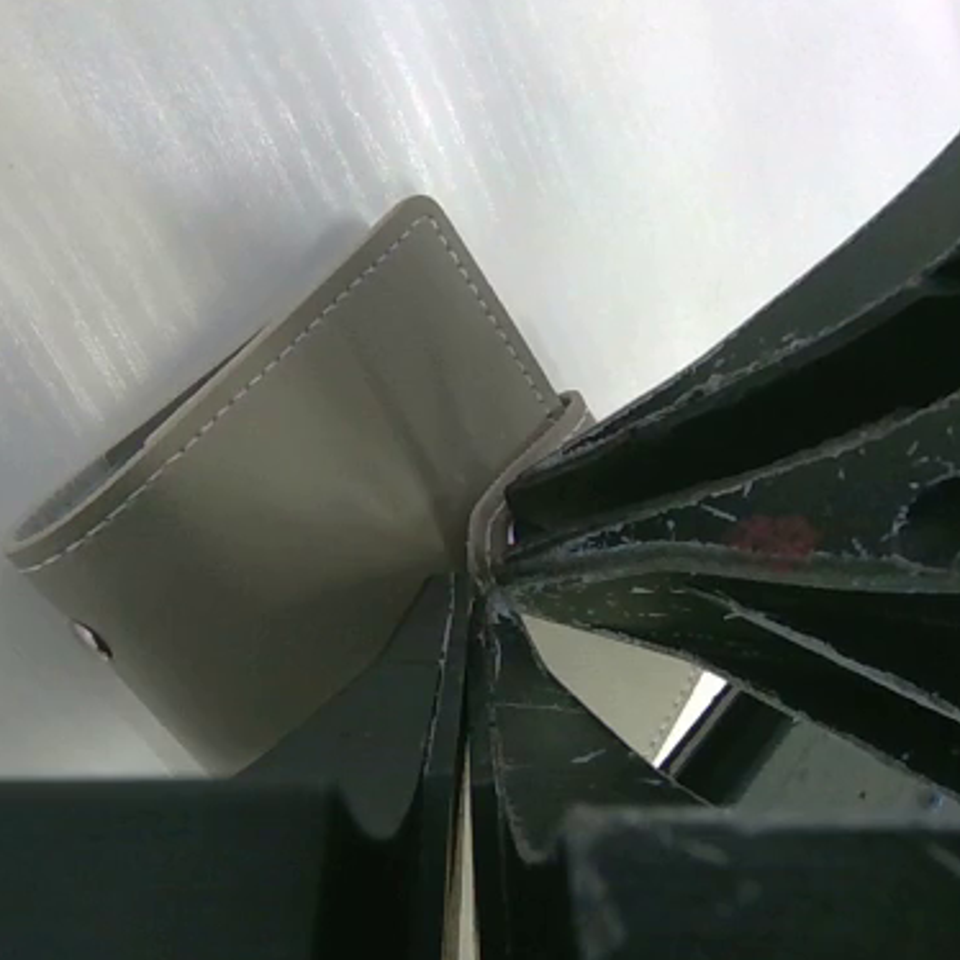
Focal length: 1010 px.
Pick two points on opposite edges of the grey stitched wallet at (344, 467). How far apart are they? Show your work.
True size ≈ 7.5 cm
Edges: (113, 661), (512, 327)
Apparent size = √((512 - 113)² + (661 - 327)²) = 520 px
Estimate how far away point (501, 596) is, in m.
0.140
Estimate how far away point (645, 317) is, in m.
0.196
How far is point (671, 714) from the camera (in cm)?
18.7
